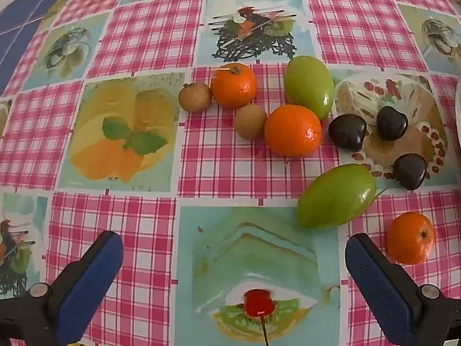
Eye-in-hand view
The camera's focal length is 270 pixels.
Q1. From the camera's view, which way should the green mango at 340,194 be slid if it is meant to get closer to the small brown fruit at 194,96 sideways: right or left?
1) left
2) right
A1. 1

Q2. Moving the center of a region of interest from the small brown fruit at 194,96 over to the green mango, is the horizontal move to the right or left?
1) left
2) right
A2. 2

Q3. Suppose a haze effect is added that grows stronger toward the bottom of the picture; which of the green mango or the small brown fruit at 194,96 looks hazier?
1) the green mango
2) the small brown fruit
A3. 1

